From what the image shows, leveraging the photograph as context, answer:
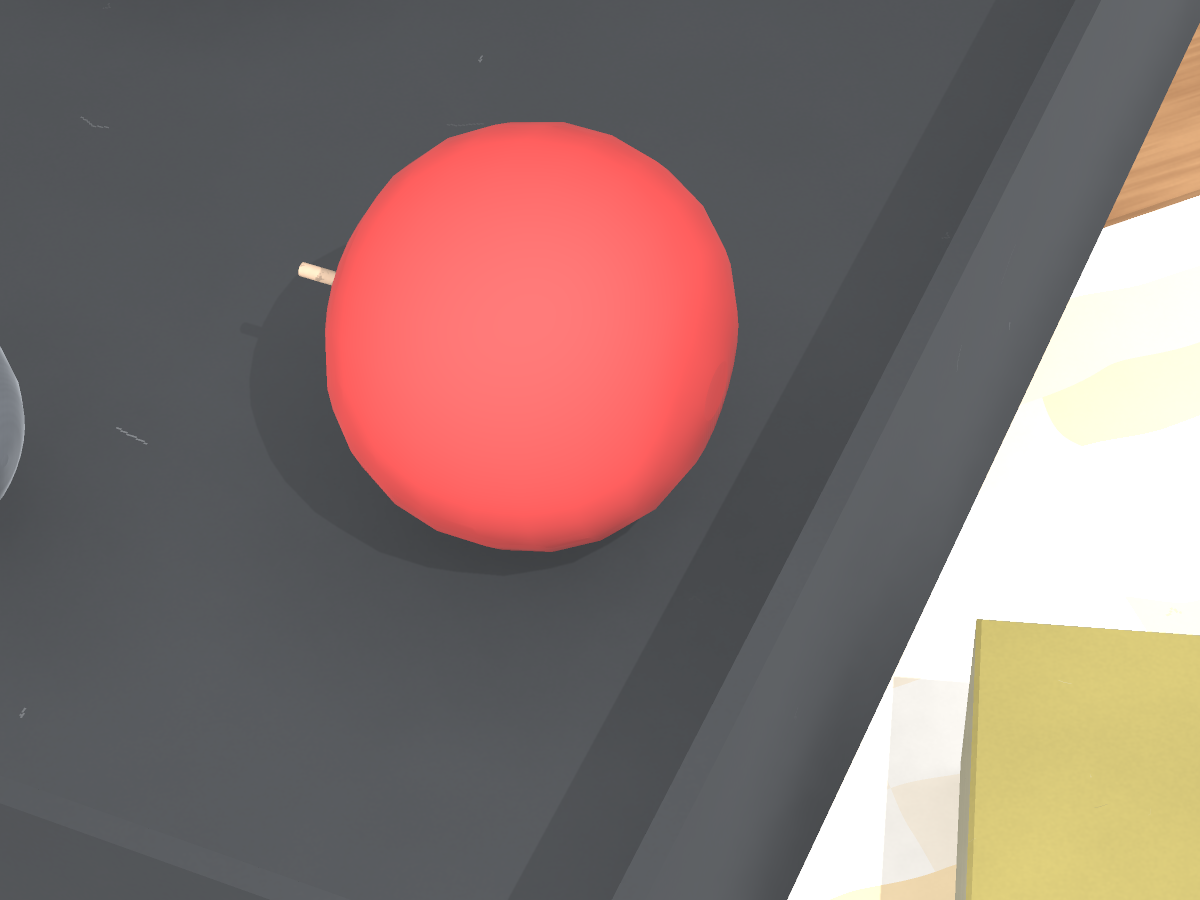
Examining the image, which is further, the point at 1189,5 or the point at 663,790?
the point at 1189,5

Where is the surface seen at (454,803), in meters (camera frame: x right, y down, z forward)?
(-0.023, 0.057, 0.516)

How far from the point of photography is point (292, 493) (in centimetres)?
56.3

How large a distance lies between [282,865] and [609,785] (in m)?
0.054

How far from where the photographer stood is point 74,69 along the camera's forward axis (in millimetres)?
643

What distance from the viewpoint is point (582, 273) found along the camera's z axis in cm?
50.4

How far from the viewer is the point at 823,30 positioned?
64.8 cm

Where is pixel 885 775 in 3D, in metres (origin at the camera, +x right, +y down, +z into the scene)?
(0.047, 0.053, 0.524)

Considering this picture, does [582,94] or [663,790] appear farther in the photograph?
[582,94]

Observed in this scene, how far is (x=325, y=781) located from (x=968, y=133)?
0.642 ft

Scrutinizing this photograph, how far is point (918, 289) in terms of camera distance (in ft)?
1.954

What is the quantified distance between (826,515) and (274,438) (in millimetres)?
144

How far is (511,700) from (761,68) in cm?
16.8

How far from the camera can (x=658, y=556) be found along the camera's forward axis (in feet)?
1.809

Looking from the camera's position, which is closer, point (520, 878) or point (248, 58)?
point (520, 878)

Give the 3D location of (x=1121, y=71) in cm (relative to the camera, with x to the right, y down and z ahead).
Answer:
(9.5, -6.9, 57.9)

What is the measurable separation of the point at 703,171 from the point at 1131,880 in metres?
0.203

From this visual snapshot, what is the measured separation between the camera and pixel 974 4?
0.653 m

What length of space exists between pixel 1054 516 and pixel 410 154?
5.87 inches

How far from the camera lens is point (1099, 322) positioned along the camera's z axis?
0.596 m

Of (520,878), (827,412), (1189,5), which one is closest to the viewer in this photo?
(520,878)

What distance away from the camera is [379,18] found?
65.2 centimetres

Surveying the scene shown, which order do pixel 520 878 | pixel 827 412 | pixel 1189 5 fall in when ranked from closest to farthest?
pixel 520 878
pixel 827 412
pixel 1189 5
